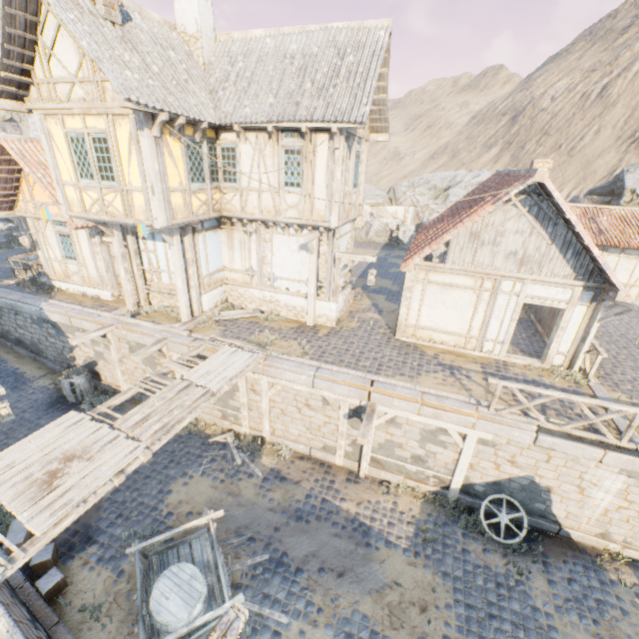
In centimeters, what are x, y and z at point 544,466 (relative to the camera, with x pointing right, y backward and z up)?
(597, -848, -391)

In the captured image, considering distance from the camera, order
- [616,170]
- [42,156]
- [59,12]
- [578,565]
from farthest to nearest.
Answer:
[616,170]
[42,156]
[578,565]
[59,12]

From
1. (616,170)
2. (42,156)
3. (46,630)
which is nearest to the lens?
(46,630)

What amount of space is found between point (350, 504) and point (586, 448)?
6.35 meters

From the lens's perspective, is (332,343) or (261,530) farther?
(332,343)

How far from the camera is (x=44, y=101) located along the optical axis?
9188mm

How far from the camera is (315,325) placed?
13.0 metres

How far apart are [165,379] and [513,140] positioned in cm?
6919

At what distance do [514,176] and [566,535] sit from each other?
10.7 meters

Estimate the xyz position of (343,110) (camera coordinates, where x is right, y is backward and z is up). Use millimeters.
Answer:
(720, -9406, 6158)

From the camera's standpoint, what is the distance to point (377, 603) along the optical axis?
7.48 m

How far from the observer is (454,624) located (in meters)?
7.19

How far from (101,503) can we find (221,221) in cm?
1038

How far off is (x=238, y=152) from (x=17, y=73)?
597cm

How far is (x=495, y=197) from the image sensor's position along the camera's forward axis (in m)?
9.32

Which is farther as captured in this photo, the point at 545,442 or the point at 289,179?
the point at 289,179

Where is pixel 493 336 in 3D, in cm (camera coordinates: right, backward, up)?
(605, -1109, -61)

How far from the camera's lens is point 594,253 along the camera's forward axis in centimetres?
848

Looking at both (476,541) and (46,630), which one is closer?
(46,630)

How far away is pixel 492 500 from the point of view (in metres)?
9.48

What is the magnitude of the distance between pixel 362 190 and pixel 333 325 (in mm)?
5938

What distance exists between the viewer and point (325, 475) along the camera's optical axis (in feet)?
34.5

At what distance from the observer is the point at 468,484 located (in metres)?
9.54
